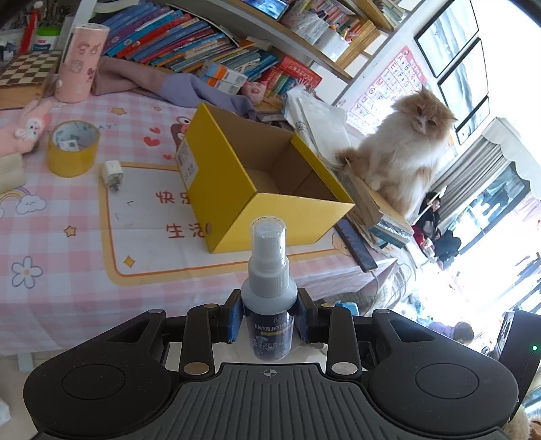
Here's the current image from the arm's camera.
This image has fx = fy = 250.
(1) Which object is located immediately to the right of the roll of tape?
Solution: A small white plug is immediately to the right of the roll of tape.
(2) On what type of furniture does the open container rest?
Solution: Table
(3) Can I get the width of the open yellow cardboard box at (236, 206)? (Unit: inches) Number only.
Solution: 11.5
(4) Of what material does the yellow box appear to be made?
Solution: The yellow box appears to be made of cardboard.
